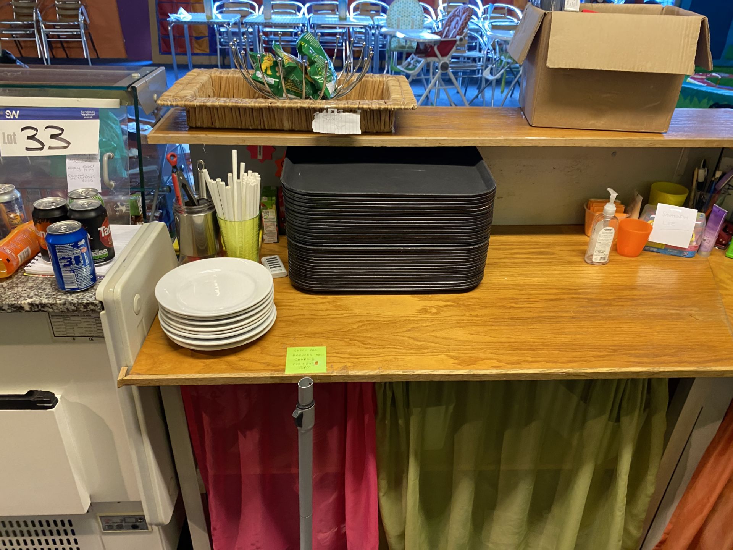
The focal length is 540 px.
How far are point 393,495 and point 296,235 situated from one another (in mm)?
726

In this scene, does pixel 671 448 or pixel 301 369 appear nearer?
pixel 301 369

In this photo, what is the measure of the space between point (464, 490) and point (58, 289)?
1.05 m

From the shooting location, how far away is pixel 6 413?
3.77ft

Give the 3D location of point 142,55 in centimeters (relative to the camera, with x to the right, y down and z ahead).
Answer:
(-267, -261, 640)

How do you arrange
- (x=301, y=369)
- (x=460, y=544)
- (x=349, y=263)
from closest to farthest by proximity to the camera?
1. (x=301, y=369)
2. (x=349, y=263)
3. (x=460, y=544)

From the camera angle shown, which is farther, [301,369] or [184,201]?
[184,201]

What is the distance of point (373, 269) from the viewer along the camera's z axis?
4.02 ft

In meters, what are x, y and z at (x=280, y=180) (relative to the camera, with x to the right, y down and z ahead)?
(-0.21, -0.23, 1.33)

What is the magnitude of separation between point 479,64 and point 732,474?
4.86 metres

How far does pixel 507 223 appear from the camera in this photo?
5.36 ft

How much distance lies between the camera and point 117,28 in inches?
242

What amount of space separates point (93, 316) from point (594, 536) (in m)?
1.41

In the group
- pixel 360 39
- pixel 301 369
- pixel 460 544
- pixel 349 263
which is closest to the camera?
pixel 301 369

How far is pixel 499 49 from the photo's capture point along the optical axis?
538cm

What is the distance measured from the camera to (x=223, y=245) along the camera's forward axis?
134 cm

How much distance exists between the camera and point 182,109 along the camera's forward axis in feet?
4.56

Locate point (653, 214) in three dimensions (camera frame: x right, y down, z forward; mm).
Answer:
(797, -168, 1493)

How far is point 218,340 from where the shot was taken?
1049 millimetres

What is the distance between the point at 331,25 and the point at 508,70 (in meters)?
1.98

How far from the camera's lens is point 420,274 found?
4.07ft

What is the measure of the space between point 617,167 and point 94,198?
1389mm

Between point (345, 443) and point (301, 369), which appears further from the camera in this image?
point (345, 443)
